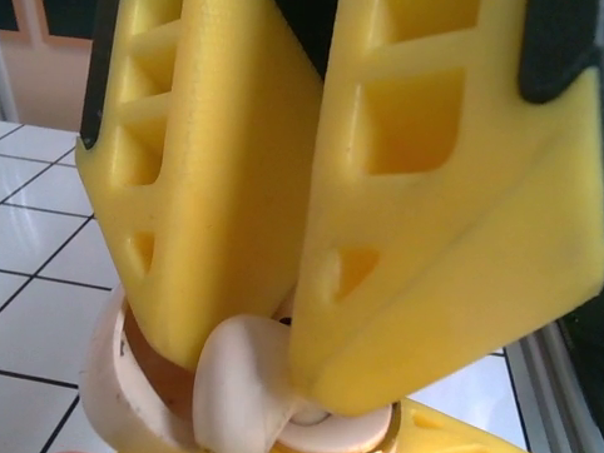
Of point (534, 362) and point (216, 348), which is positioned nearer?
point (216, 348)

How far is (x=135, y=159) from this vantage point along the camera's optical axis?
2.86 inches

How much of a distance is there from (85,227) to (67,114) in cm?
32.8

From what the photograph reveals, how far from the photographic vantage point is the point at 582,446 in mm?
327

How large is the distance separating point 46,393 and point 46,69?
547 mm

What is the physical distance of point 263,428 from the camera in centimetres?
5.3

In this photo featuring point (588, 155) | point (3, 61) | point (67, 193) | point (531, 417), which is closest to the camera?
point (588, 155)

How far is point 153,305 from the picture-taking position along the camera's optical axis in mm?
60

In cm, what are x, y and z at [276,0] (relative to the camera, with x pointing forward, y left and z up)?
(7.9, 0.4, 3.5)

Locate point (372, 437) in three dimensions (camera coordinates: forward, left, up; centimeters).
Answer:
(6.0, -0.9, -2.6)

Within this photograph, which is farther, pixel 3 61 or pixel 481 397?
pixel 3 61

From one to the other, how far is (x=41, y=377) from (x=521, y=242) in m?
0.367

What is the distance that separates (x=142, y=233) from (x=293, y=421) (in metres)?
0.031

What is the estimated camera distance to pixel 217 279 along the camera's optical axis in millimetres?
66

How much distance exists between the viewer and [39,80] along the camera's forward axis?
720mm

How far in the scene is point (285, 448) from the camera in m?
0.059

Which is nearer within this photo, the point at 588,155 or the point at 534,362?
the point at 588,155

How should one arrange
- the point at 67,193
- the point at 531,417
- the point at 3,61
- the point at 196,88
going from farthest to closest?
the point at 3,61 > the point at 67,193 > the point at 531,417 > the point at 196,88

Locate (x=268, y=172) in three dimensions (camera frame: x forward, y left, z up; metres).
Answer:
(0.076, 0.005, 0.008)

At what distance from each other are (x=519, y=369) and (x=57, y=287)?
381mm

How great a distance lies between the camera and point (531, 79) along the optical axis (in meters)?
0.041

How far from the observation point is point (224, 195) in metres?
0.068
